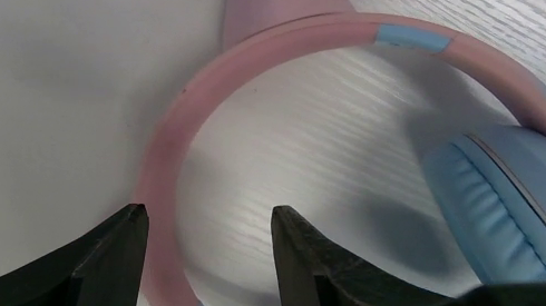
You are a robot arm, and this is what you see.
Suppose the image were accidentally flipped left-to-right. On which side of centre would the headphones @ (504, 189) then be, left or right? Left.
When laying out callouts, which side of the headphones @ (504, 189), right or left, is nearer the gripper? Left.
